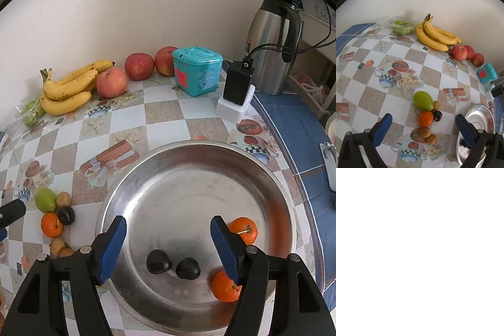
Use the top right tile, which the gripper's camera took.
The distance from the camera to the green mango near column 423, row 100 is 6.7in.
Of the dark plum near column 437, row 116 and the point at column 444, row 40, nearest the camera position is the dark plum near column 437, row 116.
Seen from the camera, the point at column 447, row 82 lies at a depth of 9.7in.
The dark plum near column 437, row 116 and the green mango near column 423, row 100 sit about 2.0in from each other.
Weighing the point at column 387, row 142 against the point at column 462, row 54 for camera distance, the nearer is the point at column 387, row 142.
